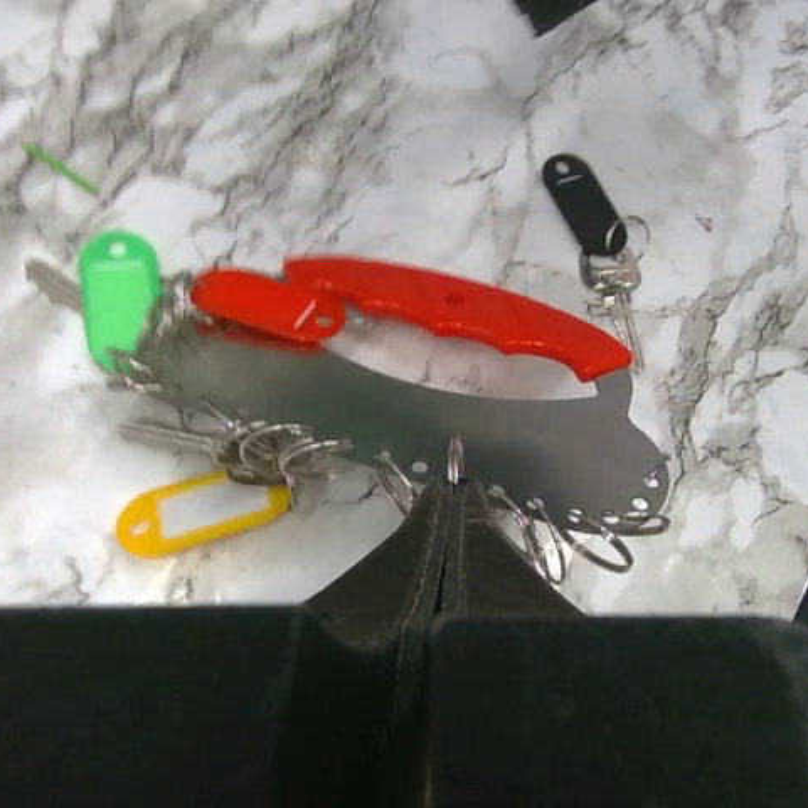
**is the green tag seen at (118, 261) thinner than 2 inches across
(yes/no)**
yes

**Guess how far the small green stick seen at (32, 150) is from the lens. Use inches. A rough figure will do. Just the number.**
8

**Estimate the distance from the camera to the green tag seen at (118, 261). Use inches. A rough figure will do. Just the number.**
8

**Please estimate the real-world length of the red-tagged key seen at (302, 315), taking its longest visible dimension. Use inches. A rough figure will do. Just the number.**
2

